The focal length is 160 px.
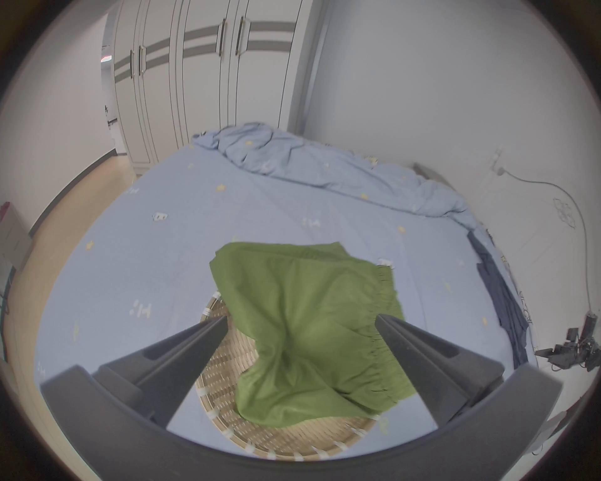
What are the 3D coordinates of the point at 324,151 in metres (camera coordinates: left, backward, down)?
(-0.104, -0.651, -0.390)

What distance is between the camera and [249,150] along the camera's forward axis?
0.562 metres

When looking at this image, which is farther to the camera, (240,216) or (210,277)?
(240,216)

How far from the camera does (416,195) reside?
23.87 inches

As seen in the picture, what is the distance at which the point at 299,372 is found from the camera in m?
0.162

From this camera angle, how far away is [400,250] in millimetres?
432

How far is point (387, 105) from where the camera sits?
100.6cm

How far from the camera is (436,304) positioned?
0.332 meters

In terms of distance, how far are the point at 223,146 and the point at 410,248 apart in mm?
806

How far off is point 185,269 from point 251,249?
184 mm

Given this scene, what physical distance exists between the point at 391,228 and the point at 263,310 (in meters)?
0.482

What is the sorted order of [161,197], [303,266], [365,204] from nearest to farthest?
1. [303,266]
2. [161,197]
3. [365,204]

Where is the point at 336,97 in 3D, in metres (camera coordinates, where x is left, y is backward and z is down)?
(-0.293, -1.042, -1.176)

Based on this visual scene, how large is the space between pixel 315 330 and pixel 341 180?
0.517 m

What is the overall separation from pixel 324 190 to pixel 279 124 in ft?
2.149

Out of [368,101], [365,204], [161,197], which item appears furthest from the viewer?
[368,101]

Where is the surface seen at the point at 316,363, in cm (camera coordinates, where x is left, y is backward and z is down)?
(-2.1, -18.0, 16.1)

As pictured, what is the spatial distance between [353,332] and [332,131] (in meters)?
1.560

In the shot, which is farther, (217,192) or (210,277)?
(217,192)

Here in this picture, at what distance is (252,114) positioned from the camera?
2.677 feet

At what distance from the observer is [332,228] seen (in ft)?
1.422

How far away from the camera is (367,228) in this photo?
1.523 ft

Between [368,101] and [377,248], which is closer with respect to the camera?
[377,248]
